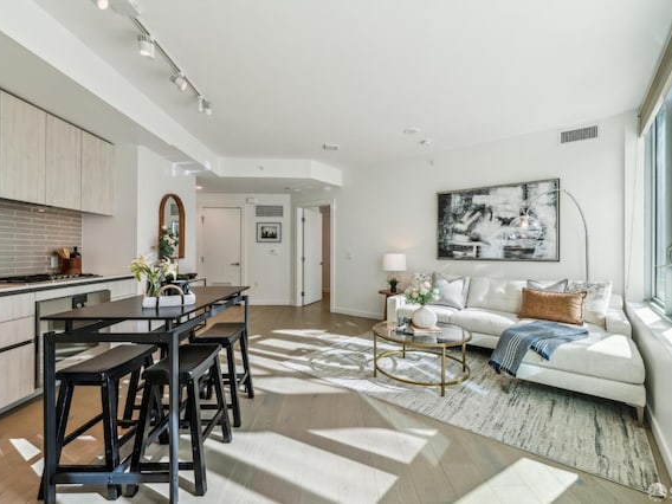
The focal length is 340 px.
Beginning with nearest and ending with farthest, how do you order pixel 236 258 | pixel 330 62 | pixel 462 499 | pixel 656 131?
pixel 462 499 → pixel 330 62 → pixel 656 131 → pixel 236 258

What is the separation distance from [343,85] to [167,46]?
54.6 inches

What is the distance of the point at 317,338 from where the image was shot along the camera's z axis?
4.44 meters

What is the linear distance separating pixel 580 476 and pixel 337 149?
14.2ft

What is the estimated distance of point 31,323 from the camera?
2615 mm

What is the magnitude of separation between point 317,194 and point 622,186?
180 inches

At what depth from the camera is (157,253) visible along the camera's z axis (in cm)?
433

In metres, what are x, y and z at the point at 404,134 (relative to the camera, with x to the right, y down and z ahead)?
(0.87, -1.49, 4.23)

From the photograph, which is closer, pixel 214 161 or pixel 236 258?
pixel 214 161

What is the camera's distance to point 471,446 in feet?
6.63

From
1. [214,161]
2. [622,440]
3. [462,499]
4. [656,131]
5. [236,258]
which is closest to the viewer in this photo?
[462,499]

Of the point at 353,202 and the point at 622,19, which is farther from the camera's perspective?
the point at 353,202

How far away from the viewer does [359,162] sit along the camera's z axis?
5.64m

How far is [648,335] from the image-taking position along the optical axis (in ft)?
7.92

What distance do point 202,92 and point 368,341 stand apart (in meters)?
3.30

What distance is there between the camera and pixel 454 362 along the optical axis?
11.4 feet

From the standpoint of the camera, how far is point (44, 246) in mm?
3490

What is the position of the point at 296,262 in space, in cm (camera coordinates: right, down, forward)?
(-79, 21, 690)

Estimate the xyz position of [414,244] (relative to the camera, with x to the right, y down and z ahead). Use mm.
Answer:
(1241, -118, 5231)

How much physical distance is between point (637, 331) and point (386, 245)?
11.1ft

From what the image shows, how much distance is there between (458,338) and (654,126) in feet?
9.42

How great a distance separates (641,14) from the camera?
6.67 ft
